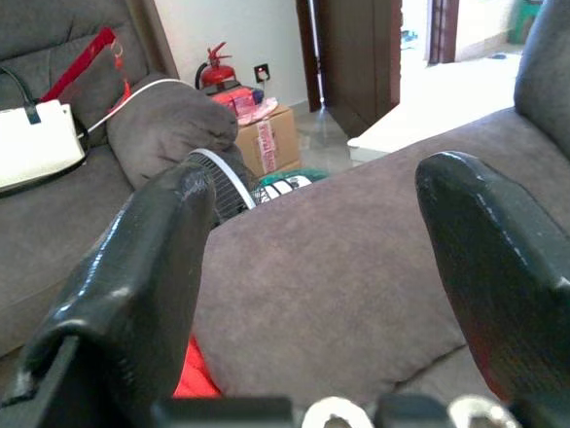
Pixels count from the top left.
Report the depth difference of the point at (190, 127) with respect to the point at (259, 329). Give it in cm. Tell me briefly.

45.0 centimetres.

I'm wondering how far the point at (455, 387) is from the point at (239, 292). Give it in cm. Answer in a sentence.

It's about 24.9 centimetres.

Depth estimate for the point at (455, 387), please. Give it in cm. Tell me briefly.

Roughly 42.0 centimetres from the viewpoint.

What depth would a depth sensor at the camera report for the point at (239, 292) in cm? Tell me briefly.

Roughly 42.4 centimetres.

